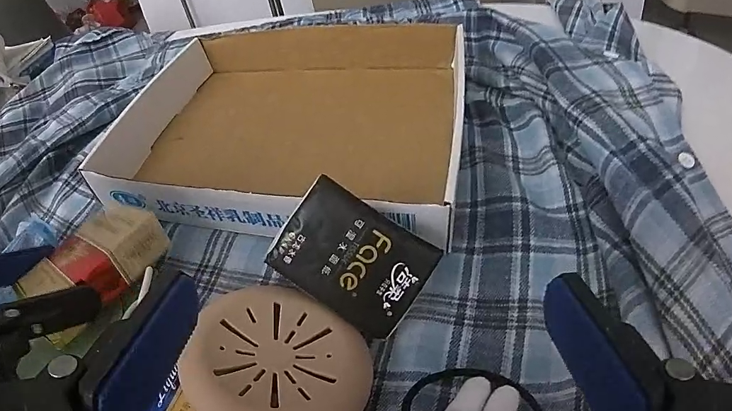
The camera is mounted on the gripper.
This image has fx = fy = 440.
If I push the plaid cloth at column 571, row 172 from its right side, will it move toward the centre or away from the centre of the photo?
toward the centre
If the robot must leave behind whichever item appears nearer the top of the photo, which of the black packet at column 362, row 265 or the tan round disc at column 280, row 373 does it take?
the tan round disc
